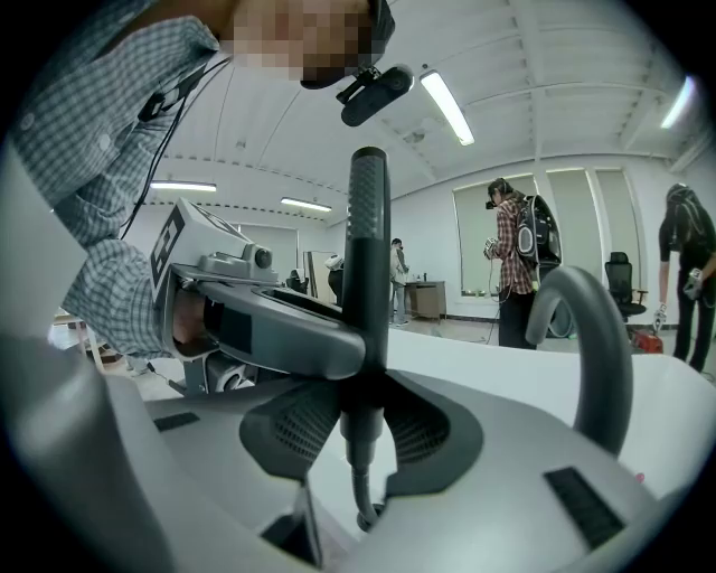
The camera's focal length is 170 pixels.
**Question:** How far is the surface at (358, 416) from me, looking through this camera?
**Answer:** 0.10 meters

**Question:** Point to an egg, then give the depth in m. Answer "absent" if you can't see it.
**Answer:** absent

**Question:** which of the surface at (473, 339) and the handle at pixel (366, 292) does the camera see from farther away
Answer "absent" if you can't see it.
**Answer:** the surface at (473, 339)

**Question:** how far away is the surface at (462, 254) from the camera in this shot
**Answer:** 2.87 meters

